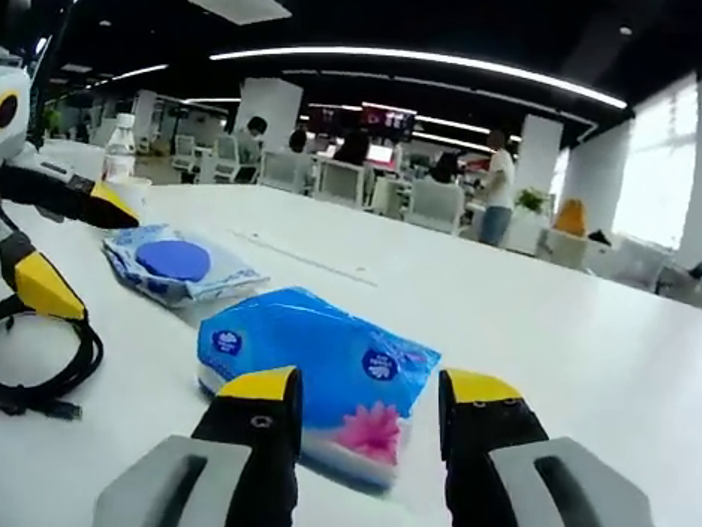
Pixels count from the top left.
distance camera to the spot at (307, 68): 15 feet.
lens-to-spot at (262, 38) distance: 13 feet.
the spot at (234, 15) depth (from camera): 10 feet.
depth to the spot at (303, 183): 12 feet.
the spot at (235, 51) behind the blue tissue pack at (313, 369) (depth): 13 feet.
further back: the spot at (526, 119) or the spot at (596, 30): The spot at (526, 119).
